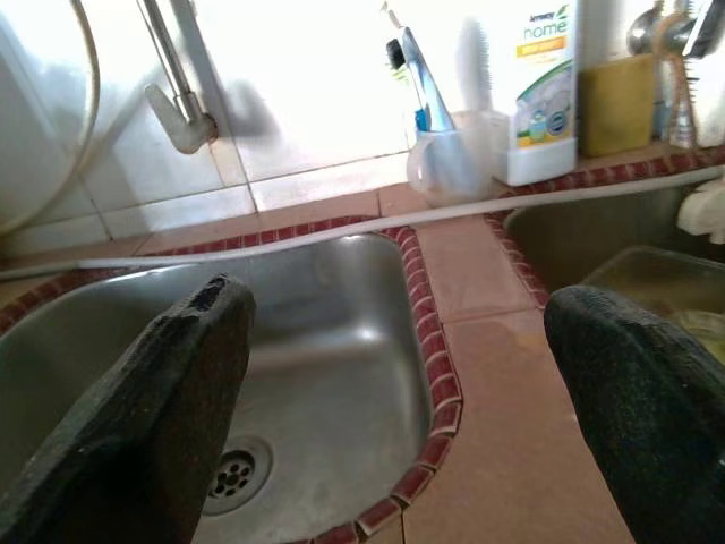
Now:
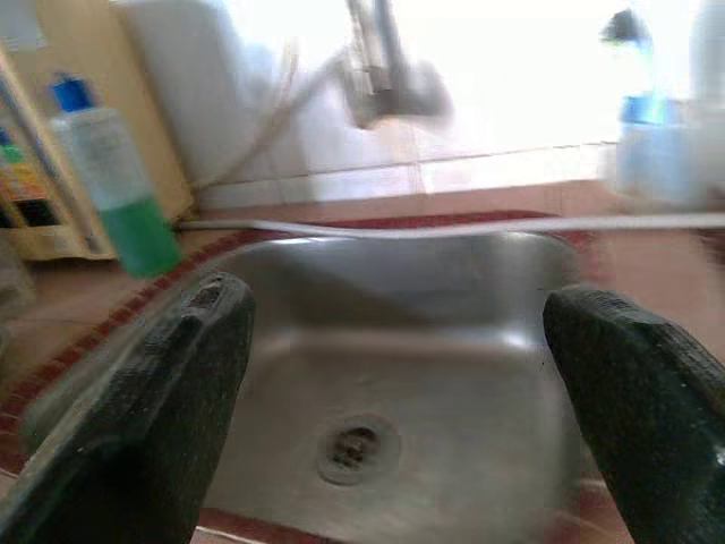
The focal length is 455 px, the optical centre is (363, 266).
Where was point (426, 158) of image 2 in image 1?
[255, 177]
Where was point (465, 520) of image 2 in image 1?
[344, 509]
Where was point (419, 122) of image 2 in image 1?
[244, 144]
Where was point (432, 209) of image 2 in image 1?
[270, 224]
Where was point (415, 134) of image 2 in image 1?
[241, 155]
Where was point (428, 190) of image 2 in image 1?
[264, 208]
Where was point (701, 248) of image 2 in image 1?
[493, 229]
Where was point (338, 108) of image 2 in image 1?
[158, 135]
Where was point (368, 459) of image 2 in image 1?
[244, 481]
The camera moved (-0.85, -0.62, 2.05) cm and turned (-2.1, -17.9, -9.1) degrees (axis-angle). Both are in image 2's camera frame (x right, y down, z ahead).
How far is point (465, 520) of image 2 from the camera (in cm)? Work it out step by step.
Same point in image 1: (344, 509)
Lens distortion: small
With the camera's turn undone = (344, 509) rotated by (2.1, 17.9, 9.1) degrees = (450, 499)
Shift in y = 499 - 520 = -21 px
Pixels from centre = 499 - 266 = 233 px
Depth = (focal length * move down - pixels from centre * move ahead) / shift = (455 * (-0.62) - 233 * 2.05) / (-21) = (-282.1 - 477.65) / (-21) = -759.75 / (-21) = 36.2 cm
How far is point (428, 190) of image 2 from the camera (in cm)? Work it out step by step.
Same point in image 1: (264, 208)
Lens distortion: small
With the camera's turn undone = (264, 208) rotated by (2.1, 17.9, 9.1) degrees = (419, 188)
Shift in x = 419 - 428 = -9 px, too small to triangulate
Depth by eye: about 52.8 cm
